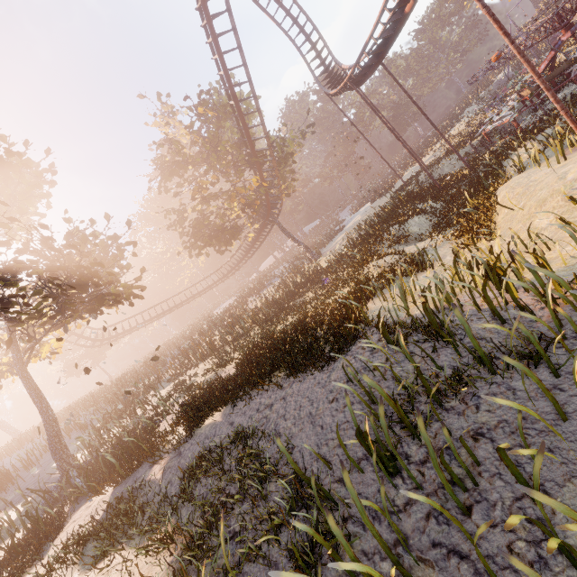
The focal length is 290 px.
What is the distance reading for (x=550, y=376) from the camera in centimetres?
345

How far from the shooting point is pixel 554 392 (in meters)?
3.26

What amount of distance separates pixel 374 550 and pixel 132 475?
942cm

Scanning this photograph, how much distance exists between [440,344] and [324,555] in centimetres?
361

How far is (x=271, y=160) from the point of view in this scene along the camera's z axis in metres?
23.3

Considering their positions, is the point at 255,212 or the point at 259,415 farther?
the point at 255,212

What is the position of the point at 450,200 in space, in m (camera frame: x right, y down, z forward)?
(9.66, -5.25, 17.22)

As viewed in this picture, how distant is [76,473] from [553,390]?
16.0 m

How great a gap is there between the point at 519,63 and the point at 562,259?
160 ft

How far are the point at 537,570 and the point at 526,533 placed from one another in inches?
10.1

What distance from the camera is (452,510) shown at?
2916 mm

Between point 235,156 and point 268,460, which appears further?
point 235,156

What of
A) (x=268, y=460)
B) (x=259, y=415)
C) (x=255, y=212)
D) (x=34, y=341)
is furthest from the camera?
(x=255, y=212)

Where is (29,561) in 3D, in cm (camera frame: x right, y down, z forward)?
(-718, 756, 799)

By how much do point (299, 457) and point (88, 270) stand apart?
36.9 ft

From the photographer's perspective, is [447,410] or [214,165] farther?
[214,165]

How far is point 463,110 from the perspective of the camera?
38188 mm

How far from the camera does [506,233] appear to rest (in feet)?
32.0

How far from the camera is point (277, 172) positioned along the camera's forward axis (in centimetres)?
2462

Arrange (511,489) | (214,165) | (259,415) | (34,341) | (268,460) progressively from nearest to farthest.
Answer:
(511,489)
(268,460)
(259,415)
(34,341)
(214,165)

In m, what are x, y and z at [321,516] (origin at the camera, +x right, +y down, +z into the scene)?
(0.44, 3.03, 3.84)

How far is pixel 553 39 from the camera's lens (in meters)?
31.1

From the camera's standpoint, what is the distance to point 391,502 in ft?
11.1
